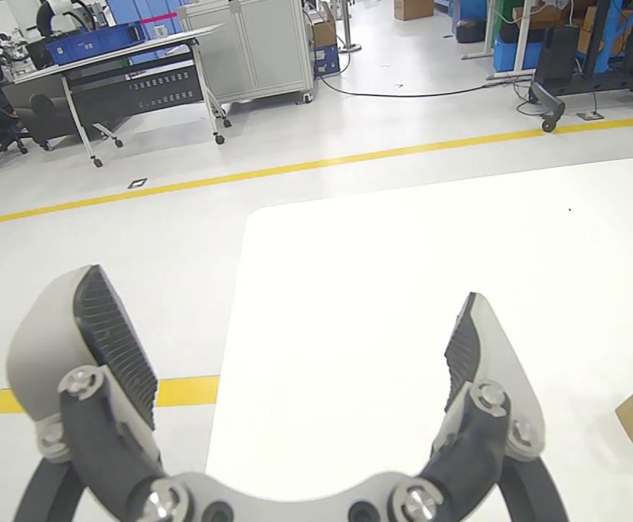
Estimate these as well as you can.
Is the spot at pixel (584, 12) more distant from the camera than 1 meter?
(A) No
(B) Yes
(B)
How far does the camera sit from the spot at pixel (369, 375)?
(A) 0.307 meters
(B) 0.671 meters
(A)
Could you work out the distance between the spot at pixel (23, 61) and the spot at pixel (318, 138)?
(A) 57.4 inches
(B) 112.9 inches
(B)
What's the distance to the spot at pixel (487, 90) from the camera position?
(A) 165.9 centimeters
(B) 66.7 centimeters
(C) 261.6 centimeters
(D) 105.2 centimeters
(C)
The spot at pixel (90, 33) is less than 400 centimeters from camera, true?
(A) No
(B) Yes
(B)
